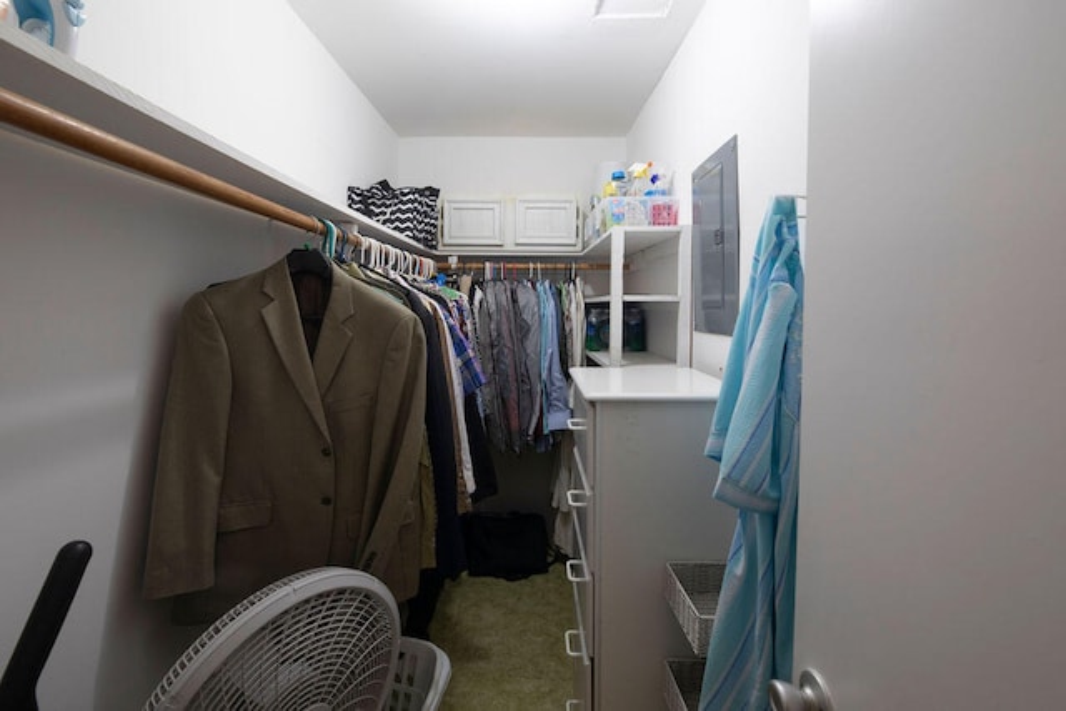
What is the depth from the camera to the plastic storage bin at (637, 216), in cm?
202.0
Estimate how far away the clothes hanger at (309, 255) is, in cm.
120.4
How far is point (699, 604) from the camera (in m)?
1.174
